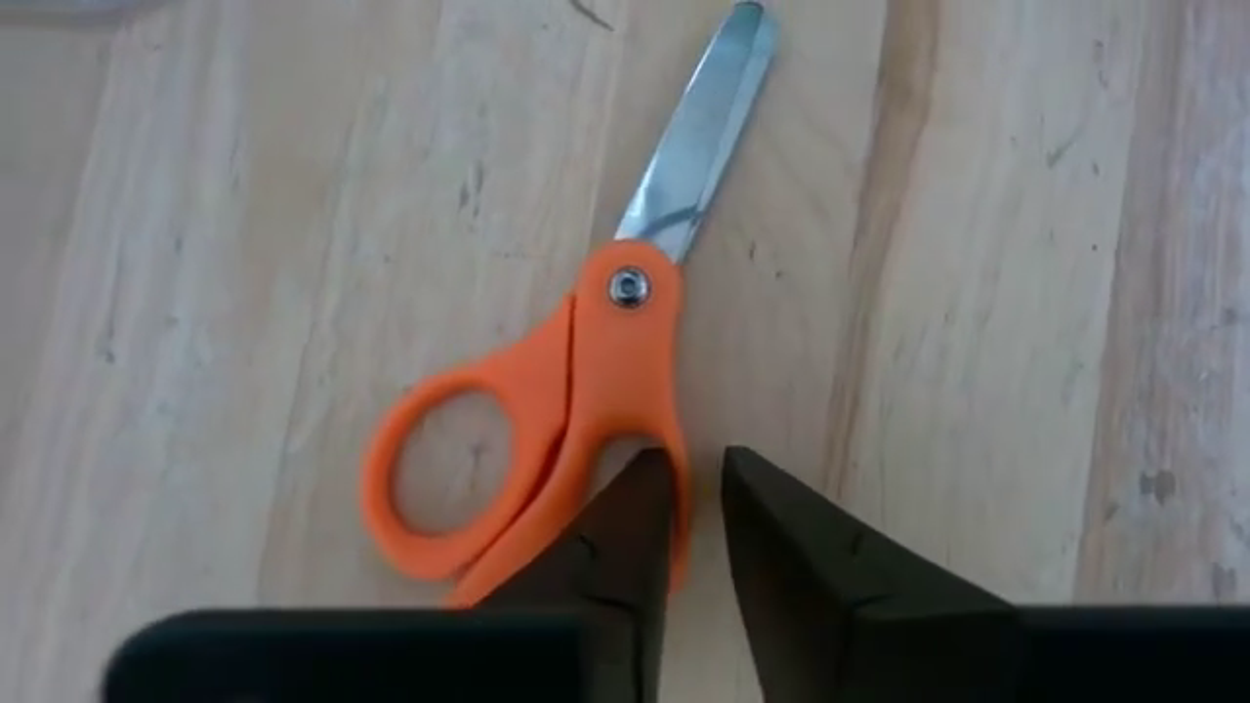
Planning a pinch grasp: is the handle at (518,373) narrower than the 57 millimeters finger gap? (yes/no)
Yes.
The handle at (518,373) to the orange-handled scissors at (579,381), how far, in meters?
About 0.010 meters.
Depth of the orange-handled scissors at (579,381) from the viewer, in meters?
About 0.102 meters.
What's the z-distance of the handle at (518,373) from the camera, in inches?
About 4.1 inches.
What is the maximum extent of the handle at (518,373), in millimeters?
About 44 millimeters.
